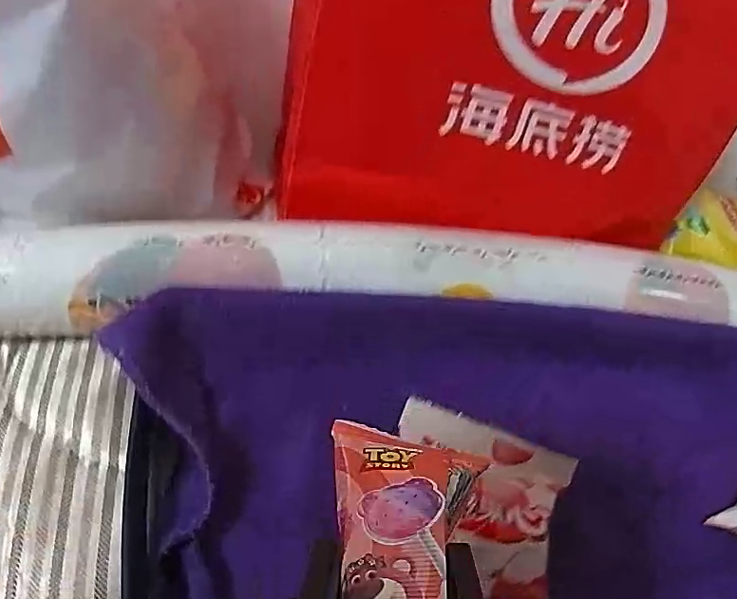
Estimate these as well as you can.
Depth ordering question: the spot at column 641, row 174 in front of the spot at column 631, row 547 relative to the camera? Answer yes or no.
No
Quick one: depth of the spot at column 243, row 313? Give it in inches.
8.4 inches
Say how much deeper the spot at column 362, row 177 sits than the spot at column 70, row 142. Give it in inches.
3.0 inches
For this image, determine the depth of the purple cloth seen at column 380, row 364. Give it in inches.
9.1 inches
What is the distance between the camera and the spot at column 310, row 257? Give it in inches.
8.9 inches
